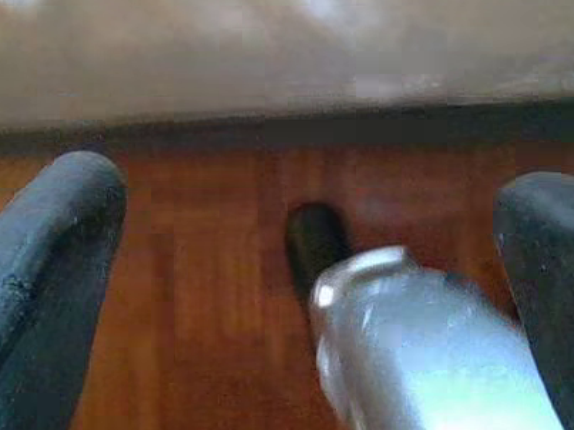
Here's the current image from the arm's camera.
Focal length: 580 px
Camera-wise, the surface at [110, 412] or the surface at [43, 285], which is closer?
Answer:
The surface at [43, 285].
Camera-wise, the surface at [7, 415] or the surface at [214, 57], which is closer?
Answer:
The surface at [7, 415].
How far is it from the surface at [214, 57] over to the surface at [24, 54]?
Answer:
About 8.0 cm.
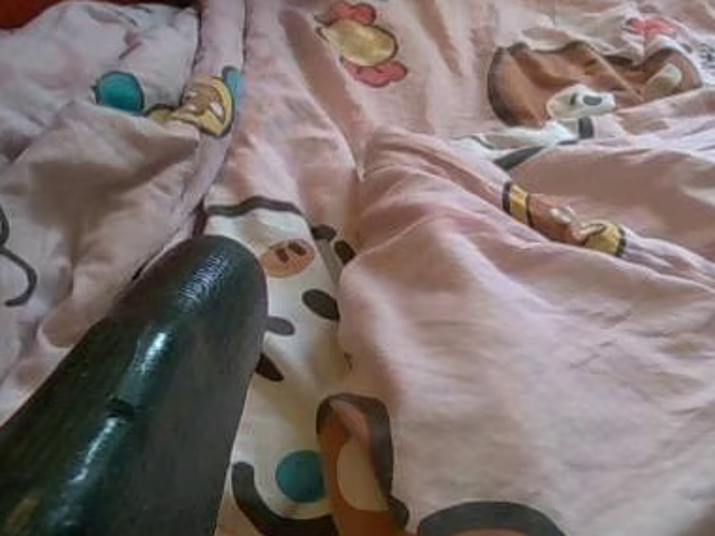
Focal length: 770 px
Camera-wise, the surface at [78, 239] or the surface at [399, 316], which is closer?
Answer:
The surface at [399, 316].
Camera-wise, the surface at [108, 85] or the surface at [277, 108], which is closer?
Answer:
The surface at [108, 85].
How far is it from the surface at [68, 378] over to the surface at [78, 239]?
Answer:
About 35.8 cm.
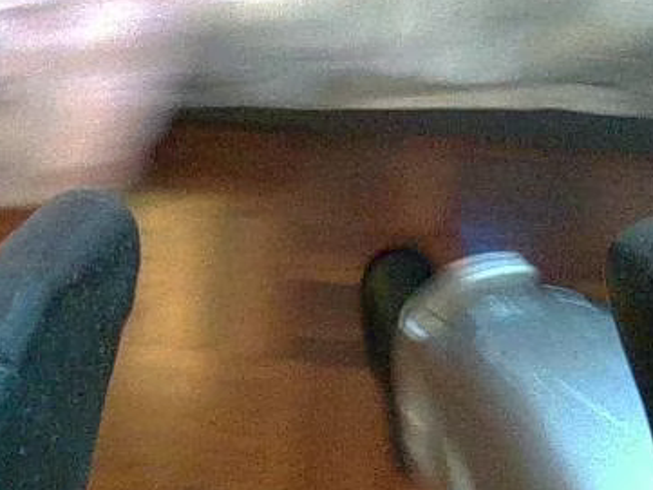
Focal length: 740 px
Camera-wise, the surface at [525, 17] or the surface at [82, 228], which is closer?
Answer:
The surface at [82, 228].
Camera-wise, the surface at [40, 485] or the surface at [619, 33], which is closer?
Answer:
The surface at [40, 485].
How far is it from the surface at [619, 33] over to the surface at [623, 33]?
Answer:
About 0.1 cm.
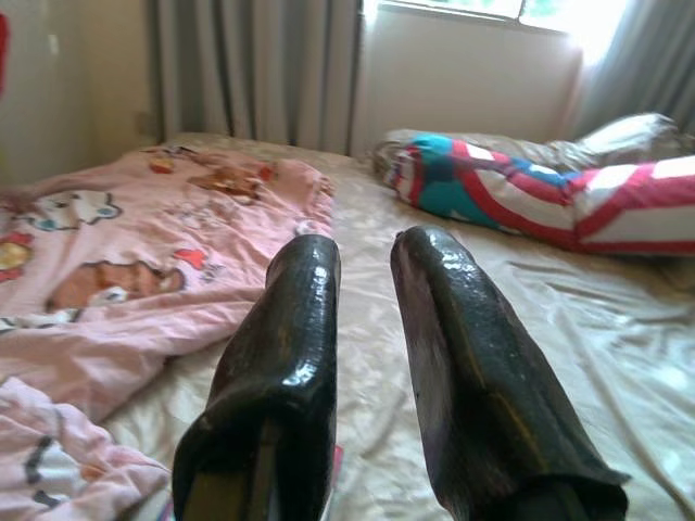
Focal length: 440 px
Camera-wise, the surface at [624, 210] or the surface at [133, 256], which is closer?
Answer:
The surface at [133, 256].
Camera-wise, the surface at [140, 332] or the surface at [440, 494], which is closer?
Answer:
The surface at [440, 494].
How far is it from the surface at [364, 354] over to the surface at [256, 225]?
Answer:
About 41.4 cm.
